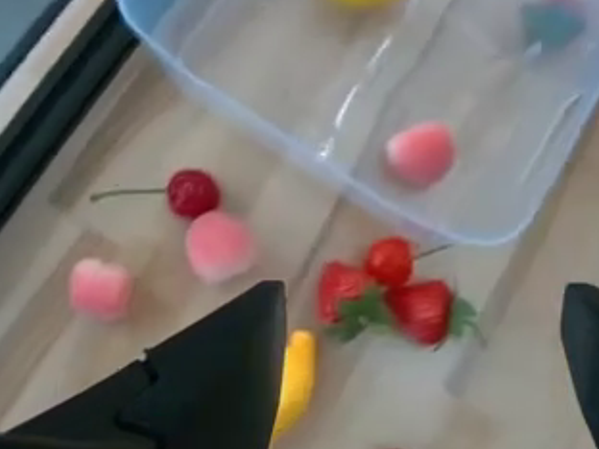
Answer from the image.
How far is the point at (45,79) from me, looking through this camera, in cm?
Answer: 30.7 cm
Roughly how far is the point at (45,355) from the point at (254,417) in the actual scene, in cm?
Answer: 24.8 cm
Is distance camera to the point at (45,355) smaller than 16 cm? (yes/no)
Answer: no
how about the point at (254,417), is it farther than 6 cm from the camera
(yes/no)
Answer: yes
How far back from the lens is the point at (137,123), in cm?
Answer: 32.4 cm
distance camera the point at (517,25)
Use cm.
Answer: 34.7 cm
